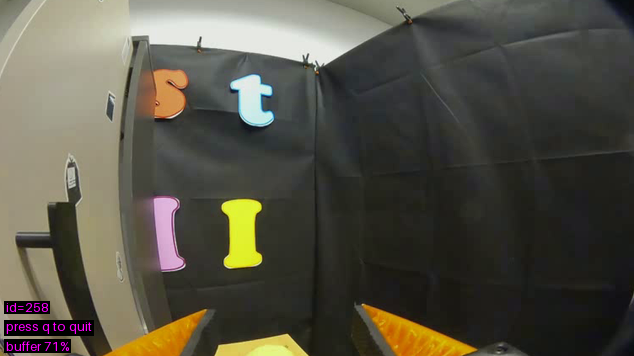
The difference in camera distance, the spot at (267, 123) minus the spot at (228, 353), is 38.2cm.
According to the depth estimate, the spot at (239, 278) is 86.0cm from the camera.
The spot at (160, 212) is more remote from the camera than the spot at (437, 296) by 16.6cm.
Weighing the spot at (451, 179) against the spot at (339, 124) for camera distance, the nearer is the spot at (451, 179).
